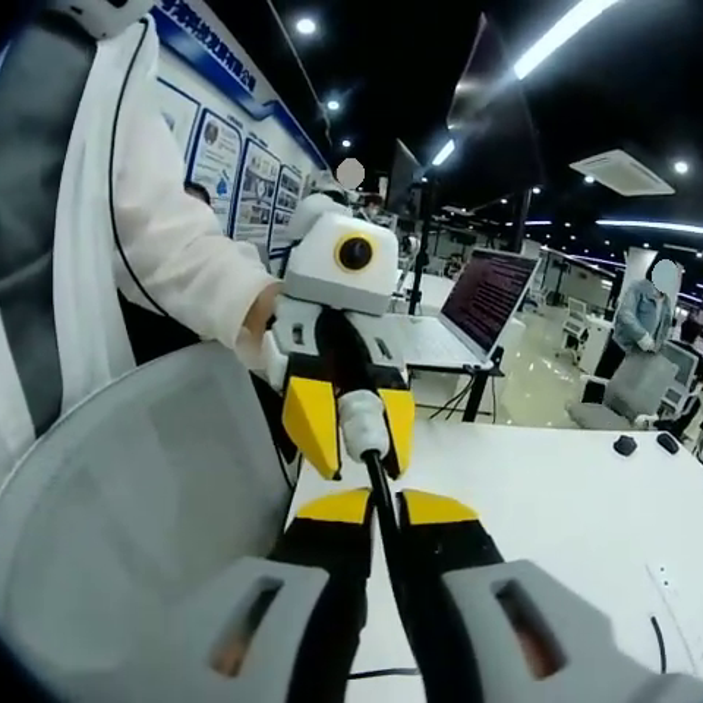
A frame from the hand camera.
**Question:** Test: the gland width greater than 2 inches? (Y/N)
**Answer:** N.

